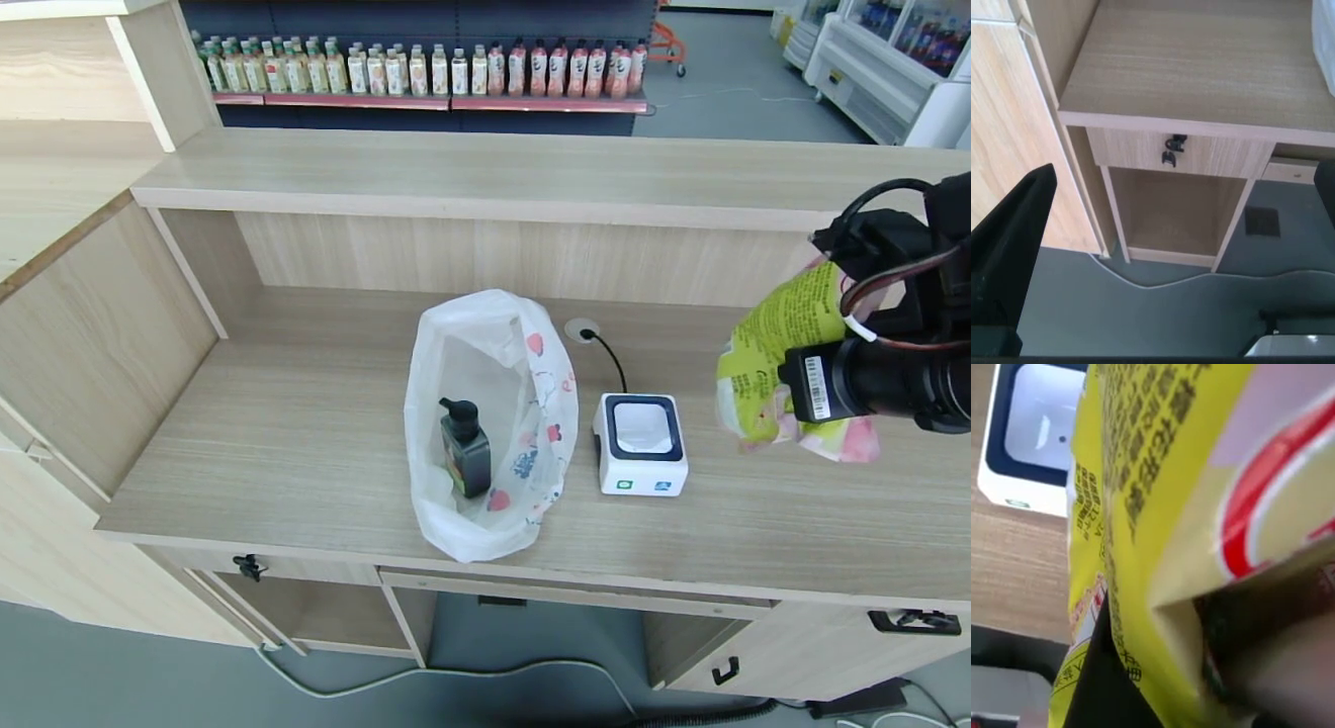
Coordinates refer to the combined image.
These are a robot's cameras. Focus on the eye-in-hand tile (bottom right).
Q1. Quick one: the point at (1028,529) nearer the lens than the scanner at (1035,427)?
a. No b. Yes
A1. a. No

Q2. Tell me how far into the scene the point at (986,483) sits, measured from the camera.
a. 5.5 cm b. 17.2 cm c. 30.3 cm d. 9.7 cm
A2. c. 30.3 cm

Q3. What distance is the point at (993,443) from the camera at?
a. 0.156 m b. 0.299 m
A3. b. 0.299 m

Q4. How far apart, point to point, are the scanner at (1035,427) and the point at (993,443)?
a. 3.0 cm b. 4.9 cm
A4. a. 3.0 cm

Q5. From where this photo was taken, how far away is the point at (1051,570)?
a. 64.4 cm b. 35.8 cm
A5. b. 35.8 cm

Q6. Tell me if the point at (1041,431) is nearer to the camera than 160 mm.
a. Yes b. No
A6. b. No

